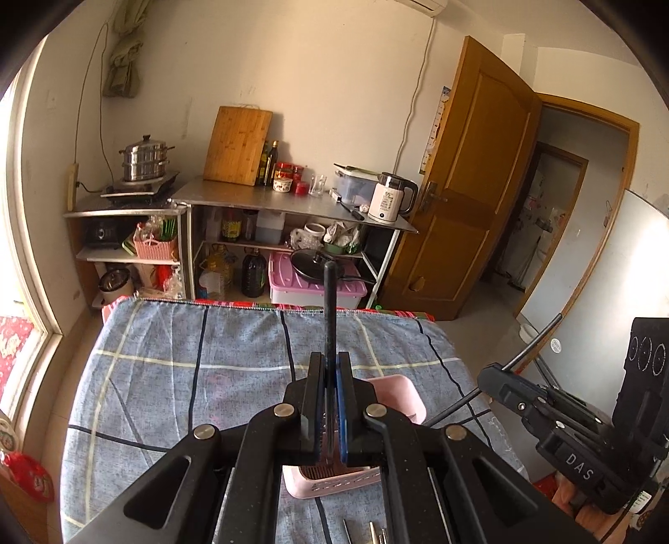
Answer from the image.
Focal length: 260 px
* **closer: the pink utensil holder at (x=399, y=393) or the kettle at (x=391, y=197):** The pink utensil holder.
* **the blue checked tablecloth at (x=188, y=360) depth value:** 38 centimetres.
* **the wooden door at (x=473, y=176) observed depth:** 123 centimetres.
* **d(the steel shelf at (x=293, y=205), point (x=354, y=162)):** 57 centimetres.
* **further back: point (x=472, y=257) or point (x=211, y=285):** Point (x=472, y=257).
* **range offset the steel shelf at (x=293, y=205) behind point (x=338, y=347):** 64 centimetres.
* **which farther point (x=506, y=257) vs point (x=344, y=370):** Point (x=506, y=257).
